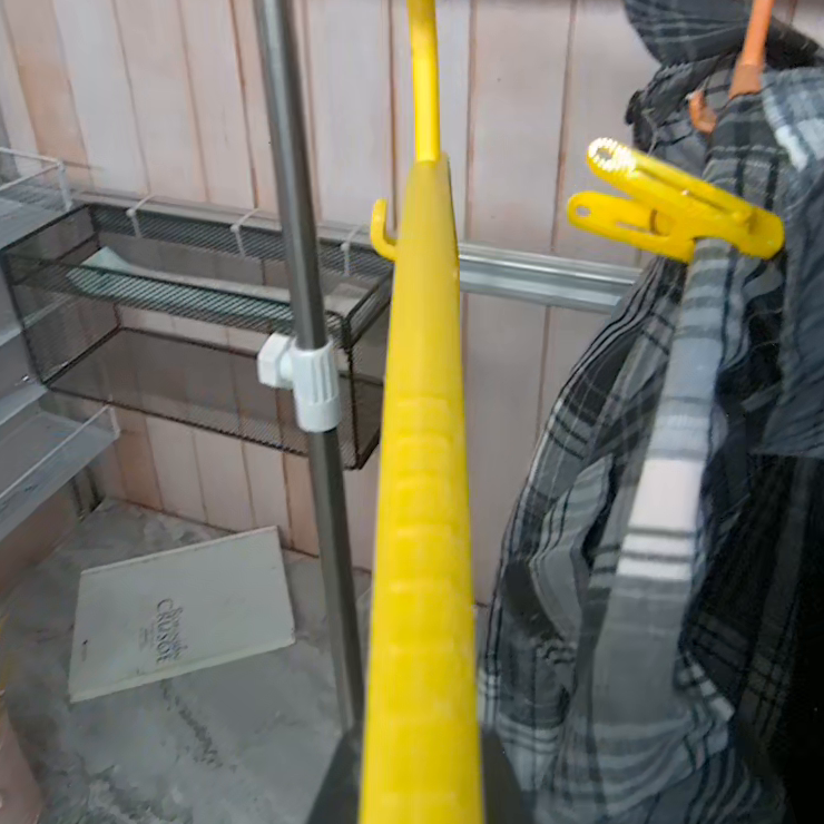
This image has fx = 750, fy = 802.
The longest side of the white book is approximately 21.9 cm.
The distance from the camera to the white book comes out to 79.8 cm.
